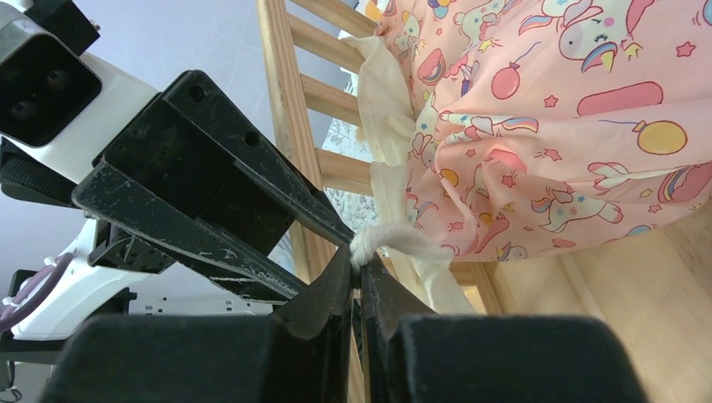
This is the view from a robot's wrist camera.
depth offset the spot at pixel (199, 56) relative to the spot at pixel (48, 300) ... 30 centimeters
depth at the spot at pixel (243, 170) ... 18 centimeters
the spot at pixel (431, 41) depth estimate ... 35 centimeters
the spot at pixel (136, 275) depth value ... 32 centimeters
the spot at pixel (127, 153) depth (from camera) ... 16 centimeters
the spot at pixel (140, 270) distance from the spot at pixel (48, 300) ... 11 centimeters
